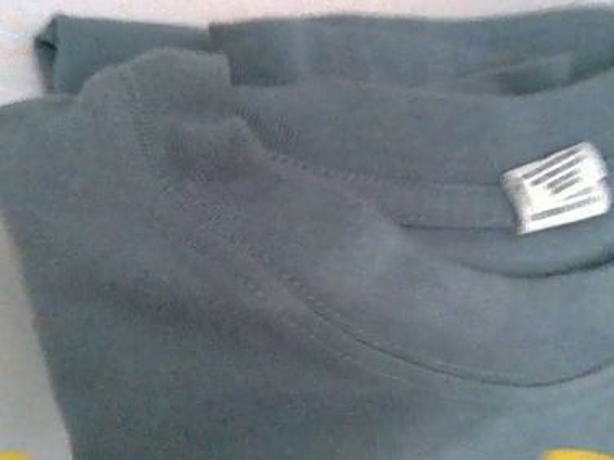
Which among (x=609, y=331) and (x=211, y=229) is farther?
(x=609, y=331)

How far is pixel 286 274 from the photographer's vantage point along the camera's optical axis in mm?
135

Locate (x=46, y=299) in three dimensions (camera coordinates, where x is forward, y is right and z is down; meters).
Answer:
(0.126, -0.052, 0.014)

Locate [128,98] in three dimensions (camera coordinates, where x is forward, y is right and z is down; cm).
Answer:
(13.0, -3.7, -2.7)

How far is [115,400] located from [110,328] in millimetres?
14

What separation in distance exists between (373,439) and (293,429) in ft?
0.061

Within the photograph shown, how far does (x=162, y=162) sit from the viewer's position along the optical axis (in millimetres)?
131

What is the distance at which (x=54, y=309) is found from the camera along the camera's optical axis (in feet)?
0.414

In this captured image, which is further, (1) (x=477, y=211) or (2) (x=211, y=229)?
(1) (x=477, y=211)

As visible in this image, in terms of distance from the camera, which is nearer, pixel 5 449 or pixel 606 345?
pixel 5 449

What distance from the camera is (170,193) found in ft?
0.427

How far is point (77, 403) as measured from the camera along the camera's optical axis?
0.125 metres

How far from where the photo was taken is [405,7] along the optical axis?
0.679 ft

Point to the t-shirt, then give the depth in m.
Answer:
[373, 345], 0.141 m

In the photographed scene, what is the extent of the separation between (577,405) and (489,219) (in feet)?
0.193

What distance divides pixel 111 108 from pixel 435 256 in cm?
7.8

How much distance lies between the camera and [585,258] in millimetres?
170

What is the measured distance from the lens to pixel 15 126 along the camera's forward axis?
134 millimetres
